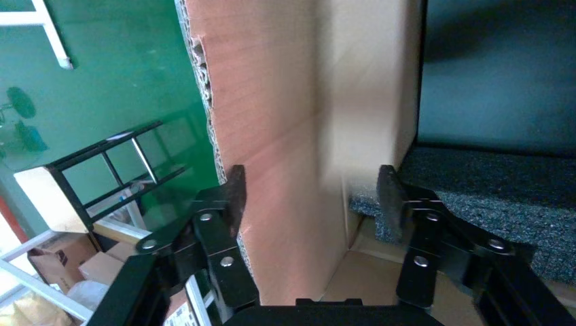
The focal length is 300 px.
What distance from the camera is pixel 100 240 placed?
1.38 m

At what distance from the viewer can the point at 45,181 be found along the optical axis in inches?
42.77

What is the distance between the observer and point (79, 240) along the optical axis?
1.30 m

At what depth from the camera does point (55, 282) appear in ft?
4.20

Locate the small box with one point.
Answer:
(367, 102)

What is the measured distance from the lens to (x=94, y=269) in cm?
111.3

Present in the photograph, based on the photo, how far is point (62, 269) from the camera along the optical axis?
1.23 metres

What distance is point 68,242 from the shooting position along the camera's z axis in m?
1.27
